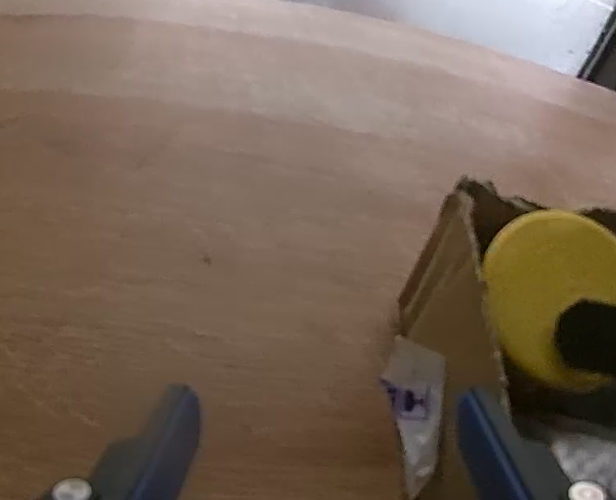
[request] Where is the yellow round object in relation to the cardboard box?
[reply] The yellow round object is inside the open cardboard box.
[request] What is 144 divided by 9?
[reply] 16
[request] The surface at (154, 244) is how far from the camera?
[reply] 7.8 inches
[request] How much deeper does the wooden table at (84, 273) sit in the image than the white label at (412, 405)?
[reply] 1.4 inches
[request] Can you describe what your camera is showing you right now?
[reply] I see a brown wooden surface with an open cardboard box at the right side of the view. A yellow round object with a dark patch is in the box, and a pale piece with a purple mark is on the box's outer side. My two dark gripper fingers show at the bottom.
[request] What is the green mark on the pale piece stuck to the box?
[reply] The mark is purple, not green.
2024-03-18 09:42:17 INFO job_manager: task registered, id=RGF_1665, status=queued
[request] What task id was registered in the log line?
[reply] RGF_1665
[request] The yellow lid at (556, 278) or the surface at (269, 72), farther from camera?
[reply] The surface at (269, 72)
